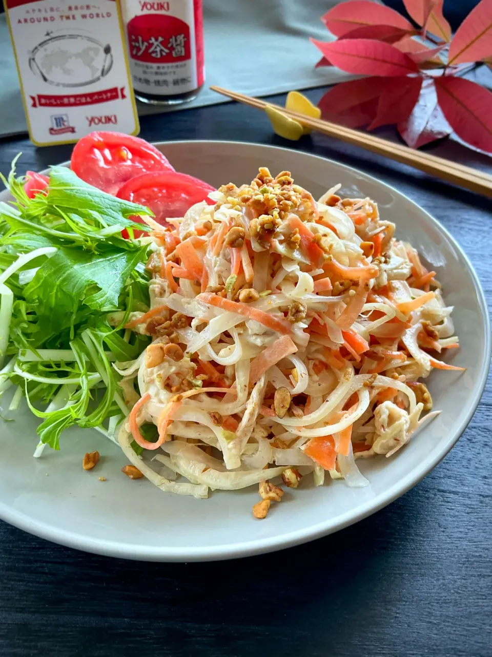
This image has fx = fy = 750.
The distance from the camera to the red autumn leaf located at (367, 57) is 0.553 metres.
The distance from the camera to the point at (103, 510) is 0.307 metres.
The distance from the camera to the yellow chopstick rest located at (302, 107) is 0.547 metres.
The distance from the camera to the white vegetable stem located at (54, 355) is 0.347 metres.
